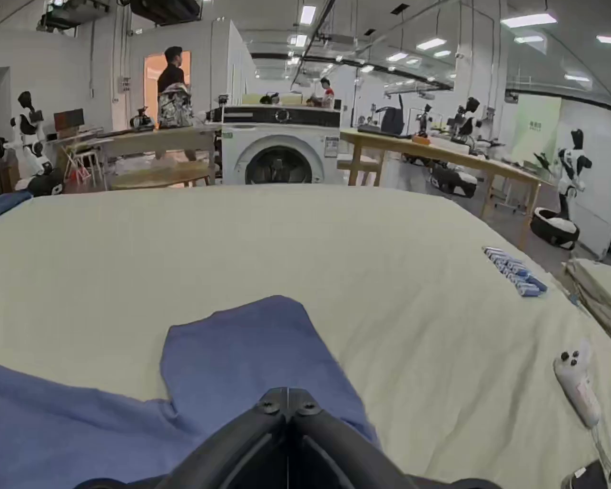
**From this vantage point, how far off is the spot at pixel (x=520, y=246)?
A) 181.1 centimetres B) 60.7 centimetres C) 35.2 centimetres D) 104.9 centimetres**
A)

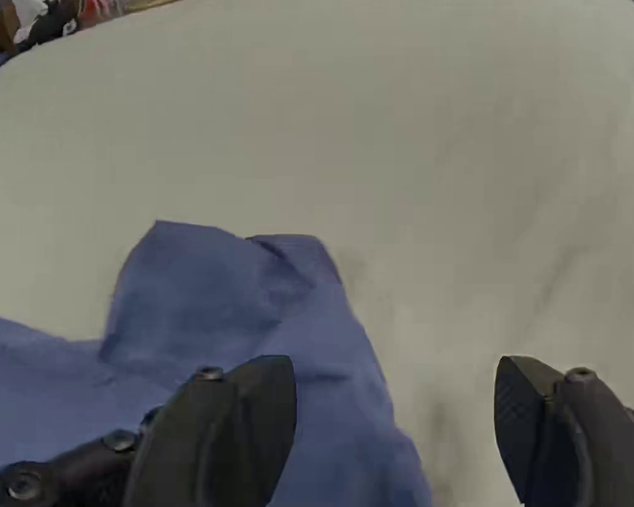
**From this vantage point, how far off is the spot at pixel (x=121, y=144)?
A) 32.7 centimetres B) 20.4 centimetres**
A)

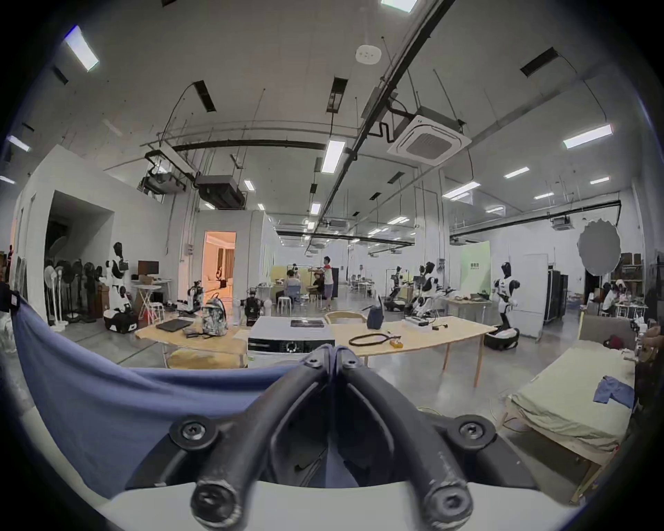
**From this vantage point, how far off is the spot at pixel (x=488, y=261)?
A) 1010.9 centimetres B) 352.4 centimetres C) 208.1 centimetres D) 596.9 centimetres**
B)

